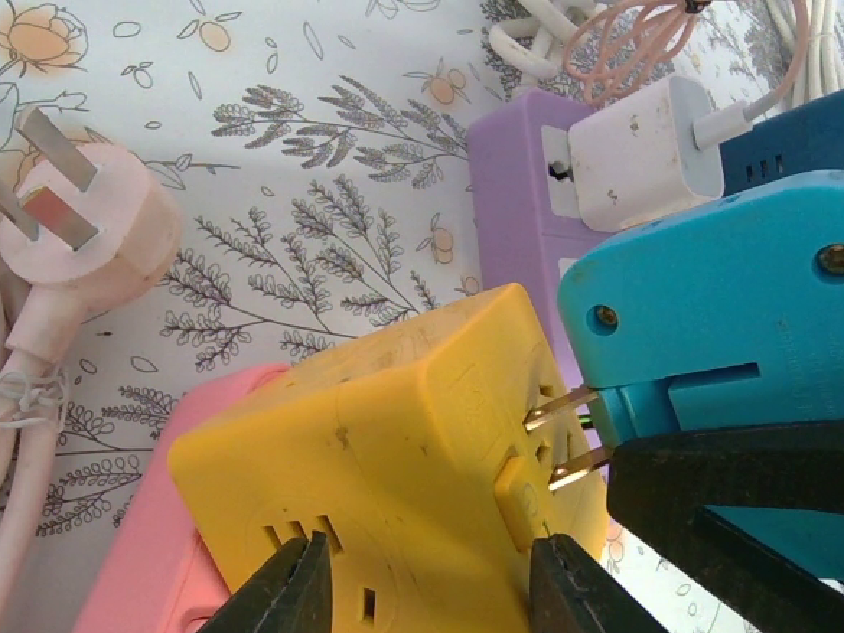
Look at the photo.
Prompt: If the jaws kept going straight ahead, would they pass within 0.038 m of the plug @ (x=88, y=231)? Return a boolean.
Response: False

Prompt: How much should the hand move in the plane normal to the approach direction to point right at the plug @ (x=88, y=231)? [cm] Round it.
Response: 7 cm left, 4 cm up

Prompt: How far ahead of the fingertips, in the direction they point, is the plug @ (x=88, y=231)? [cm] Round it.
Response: Around 6 cm

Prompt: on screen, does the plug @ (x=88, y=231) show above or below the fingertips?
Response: Above

